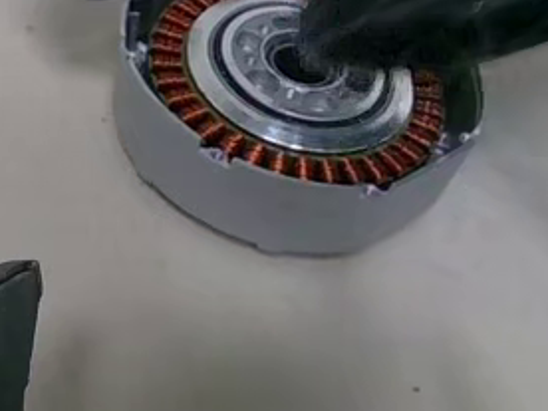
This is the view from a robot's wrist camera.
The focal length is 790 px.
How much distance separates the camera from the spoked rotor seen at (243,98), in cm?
In camera coordinates, the spoked rotor seen at (243,98) has a depth of 17.7 cm.

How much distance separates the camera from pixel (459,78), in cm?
In camera coordinates, pixel (459,78) has a depth of 19.8 cm.

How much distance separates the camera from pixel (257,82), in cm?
In camera coordinates, pixel (257,82) has a depth of 18.1 cm.

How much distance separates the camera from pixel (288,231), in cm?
In camera coordinates, pixel (288,231) has a depth of 17.4 cm.

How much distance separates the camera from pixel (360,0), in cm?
In camera coordinates, pixel (360,0) has a depth of 15.2 cm.

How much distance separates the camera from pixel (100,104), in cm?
In camera coordinates, pixel (100,104) has a depth of 19.1 cm.

